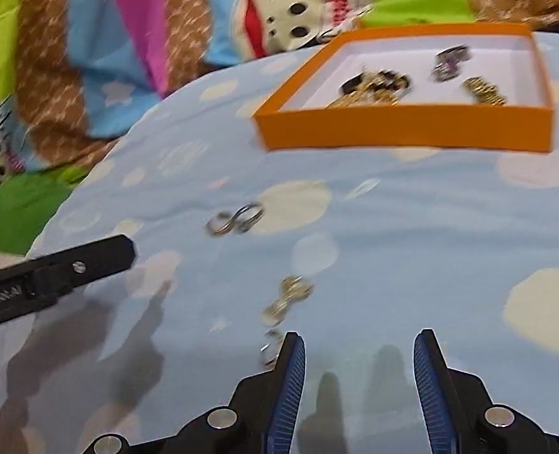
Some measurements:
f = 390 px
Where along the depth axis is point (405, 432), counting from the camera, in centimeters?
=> 11.8 centimeters
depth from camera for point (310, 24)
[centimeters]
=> 50.7 centimeters
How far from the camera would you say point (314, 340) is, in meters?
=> 0.162 meters
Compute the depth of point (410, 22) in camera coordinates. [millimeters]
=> 439 millimeters
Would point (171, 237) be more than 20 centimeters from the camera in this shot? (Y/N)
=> Y
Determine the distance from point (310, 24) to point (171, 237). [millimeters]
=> 400 millimeters
